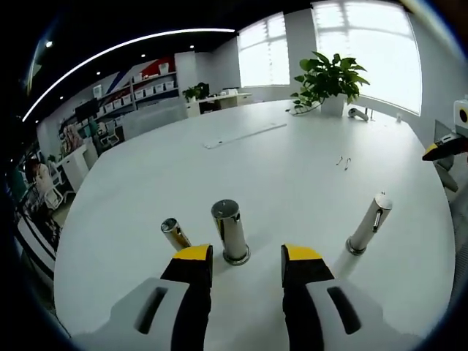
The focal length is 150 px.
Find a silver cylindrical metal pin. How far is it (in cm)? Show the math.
Location: (224, 211)
Endpoints: (220, 235), (242, 229)
Size in pixels = sqrt((242 - 220)^2 + (235 - 229)^2) = 23 px
Physical size: about 1.6 cm
Distance = focal length * physical size / size in pixels = 150 * 1.6 / 23 = 10.4 cm
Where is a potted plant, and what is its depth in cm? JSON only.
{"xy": [327, 80], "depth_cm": 56.0}
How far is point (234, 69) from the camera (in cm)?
355.9
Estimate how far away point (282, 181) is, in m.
0.233
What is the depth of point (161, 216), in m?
0.188
